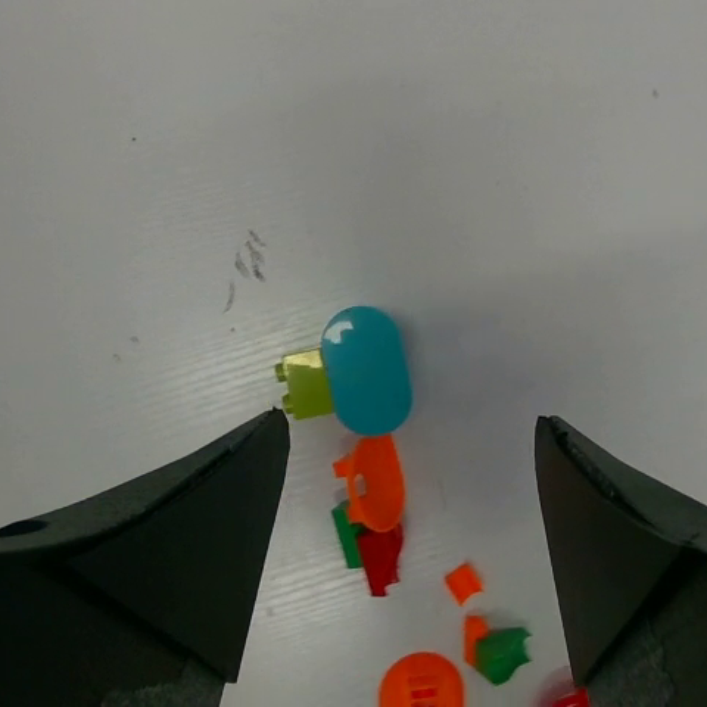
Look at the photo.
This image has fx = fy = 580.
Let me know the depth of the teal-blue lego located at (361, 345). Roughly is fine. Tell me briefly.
About 28 cm.
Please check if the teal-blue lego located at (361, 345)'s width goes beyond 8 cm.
No.
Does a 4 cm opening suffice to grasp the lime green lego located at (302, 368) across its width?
Yes.
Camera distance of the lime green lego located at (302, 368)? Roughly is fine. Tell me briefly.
It's about 27 cm away.
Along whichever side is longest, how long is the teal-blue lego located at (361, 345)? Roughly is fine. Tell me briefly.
6 cm end to end.
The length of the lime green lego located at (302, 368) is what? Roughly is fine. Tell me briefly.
I'd guess 3 cm.
